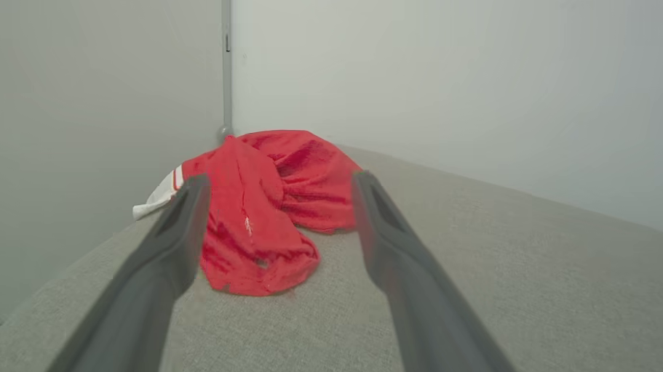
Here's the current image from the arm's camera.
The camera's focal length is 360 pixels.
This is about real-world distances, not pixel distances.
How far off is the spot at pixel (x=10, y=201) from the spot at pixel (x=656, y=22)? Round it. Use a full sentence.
The 3D distance between the spot at pixel (x=656, y=22) and the spot at pixel (x=10, y=201) comes to 99 cm.
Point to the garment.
(x=262, y=213)
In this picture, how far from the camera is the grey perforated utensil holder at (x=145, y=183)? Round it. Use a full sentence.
I can't find the grey perforated utensil holder in this picture.
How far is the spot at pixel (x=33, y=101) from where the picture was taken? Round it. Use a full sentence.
Seen from the camera, the spot at pixel (x=33, y=101) lies at a depth of 47 cm.
